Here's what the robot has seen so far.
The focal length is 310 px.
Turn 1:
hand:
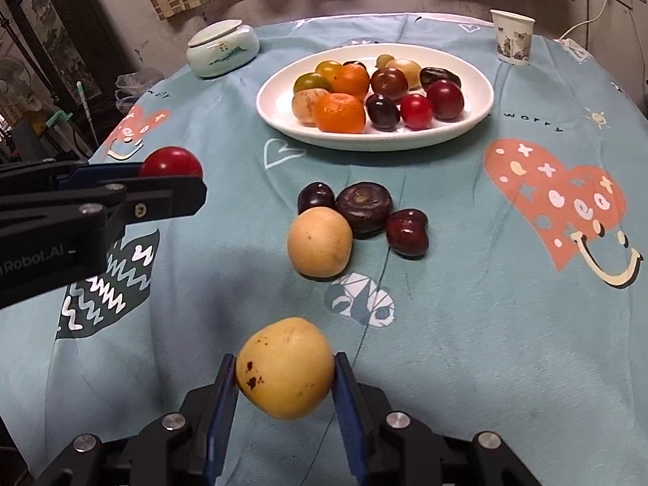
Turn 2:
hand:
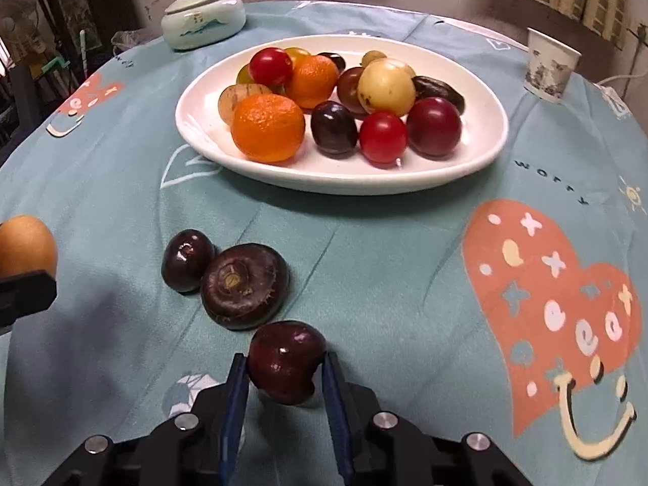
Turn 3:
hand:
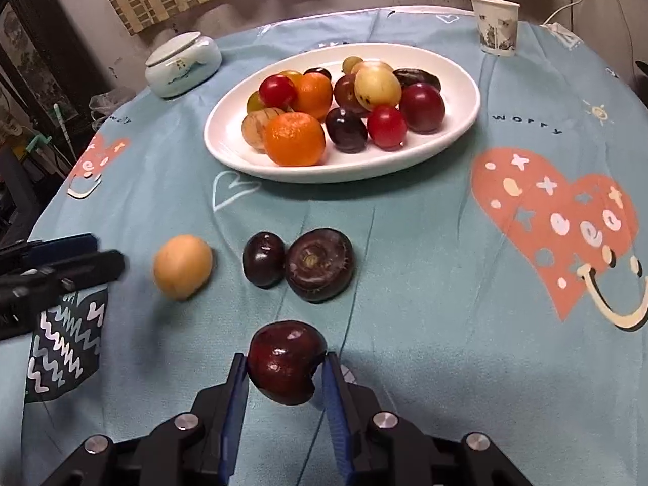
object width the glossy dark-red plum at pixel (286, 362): 2.6 centimetres
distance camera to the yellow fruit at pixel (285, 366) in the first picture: 9.6 centimetres
